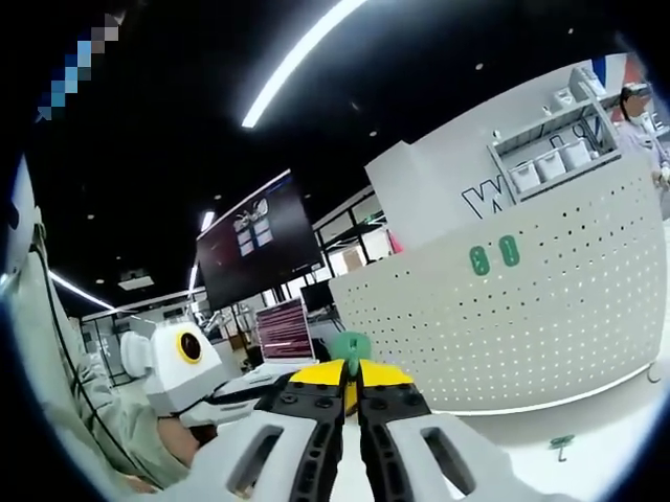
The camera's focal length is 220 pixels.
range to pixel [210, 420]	85 millimetres
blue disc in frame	False
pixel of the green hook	[353, 350]
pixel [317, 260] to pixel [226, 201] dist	2850 millimetres
